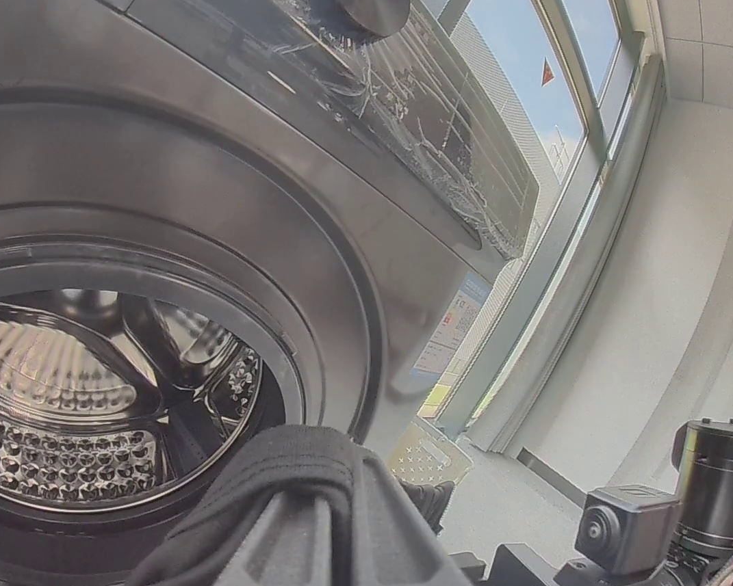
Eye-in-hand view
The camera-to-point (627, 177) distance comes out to 1.9m.
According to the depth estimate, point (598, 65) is 1.7m from the camera.
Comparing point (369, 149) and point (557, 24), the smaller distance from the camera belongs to point (369, 149).
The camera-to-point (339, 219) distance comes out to 0.2m.
